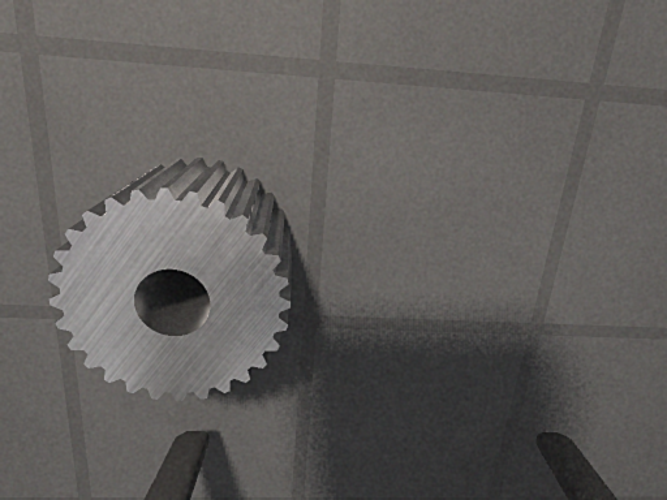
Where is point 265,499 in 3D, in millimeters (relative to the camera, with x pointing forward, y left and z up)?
(108, 15, -56)

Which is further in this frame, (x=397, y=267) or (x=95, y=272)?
(x=397, y=267)

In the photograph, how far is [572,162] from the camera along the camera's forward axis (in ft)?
0.284

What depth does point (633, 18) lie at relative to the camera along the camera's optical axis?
79 mm

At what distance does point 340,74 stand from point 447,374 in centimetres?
6.3

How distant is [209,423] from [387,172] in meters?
0.063

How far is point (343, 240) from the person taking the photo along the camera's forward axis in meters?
0.088

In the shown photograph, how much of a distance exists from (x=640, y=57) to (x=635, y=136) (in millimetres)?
13

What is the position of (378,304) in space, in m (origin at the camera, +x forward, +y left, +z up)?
(0.093, -0.009, -0.011)

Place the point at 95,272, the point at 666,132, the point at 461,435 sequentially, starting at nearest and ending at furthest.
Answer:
the point at 95,272 → the point at 666,132 → the point at 461,435

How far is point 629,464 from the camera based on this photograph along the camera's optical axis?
0.370ft

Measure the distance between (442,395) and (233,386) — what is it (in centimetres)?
4.4

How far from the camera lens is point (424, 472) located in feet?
0.357

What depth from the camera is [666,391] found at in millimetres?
106

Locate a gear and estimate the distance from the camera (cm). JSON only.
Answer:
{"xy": [173, 305], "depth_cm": 7.4}

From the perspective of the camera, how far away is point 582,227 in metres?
0.091

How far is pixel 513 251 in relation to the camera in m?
0.092
